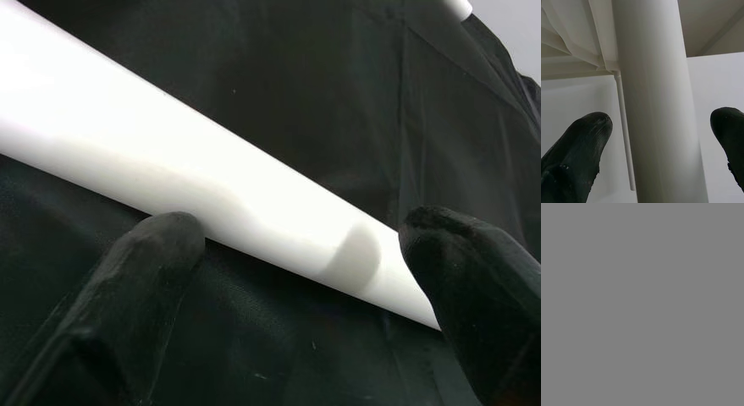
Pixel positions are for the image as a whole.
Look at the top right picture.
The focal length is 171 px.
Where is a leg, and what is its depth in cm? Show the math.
Pixel: (655, 105)
Opposite edges: (625, 106), (691, 97)
Apparent span = sqrt((691 - 625)^2 + (106 - 97)^2) = 67 px
True span ≈ 3.3 cm
Depth = focal length * true span / apparent span = 171 * 3.3 / 67 = 8.4 cm
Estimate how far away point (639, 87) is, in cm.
7.9
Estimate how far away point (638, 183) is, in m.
0.082
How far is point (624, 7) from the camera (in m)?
0.082
